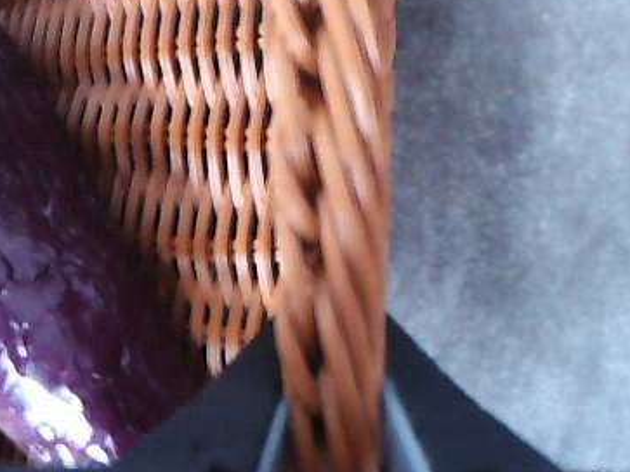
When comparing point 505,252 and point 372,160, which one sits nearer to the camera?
point 372,160

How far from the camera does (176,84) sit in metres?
0.156

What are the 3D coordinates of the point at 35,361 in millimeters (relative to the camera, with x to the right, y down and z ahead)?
(-48, 22, 140)

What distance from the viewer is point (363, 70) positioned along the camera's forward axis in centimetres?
8.9

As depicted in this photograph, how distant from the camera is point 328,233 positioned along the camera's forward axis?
0.091 meters

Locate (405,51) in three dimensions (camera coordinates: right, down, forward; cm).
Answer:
(1.8, -3.6, 15.1)

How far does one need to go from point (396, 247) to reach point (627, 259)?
4.4cm

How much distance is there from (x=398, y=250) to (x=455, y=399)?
7.3 cm

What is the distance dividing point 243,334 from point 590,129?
2.91 inches

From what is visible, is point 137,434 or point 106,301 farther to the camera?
point 106,301

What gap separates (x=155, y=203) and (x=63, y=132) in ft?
0.088

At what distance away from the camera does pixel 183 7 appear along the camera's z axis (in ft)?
0.507

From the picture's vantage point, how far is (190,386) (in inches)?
5.68

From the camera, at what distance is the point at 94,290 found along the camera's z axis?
14.6 centimetres

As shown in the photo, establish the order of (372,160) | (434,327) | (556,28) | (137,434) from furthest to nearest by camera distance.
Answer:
(434,327)
(556,28)
(137,434)
(372,160)

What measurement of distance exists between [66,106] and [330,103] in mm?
99

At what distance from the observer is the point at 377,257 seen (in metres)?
0.092

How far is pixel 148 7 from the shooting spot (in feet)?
0.523

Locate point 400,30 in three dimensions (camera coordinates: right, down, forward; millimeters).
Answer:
(17, -41, 151)

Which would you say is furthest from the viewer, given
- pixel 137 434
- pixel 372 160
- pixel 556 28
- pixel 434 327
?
pixel 434 327

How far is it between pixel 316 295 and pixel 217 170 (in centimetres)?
6.5

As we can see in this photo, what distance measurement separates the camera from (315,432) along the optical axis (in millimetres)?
94

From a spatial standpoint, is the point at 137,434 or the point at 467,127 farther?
the point at 467,127
